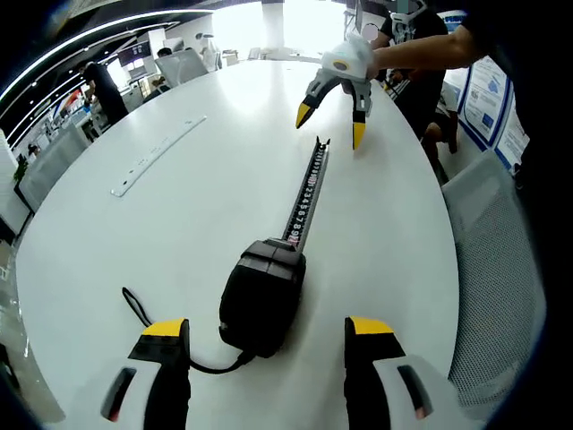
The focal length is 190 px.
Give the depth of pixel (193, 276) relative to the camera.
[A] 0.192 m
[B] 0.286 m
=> A
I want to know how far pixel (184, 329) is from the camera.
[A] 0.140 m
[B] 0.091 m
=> B
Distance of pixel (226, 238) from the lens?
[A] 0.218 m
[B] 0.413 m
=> A
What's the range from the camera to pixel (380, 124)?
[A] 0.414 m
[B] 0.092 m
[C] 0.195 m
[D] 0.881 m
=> A
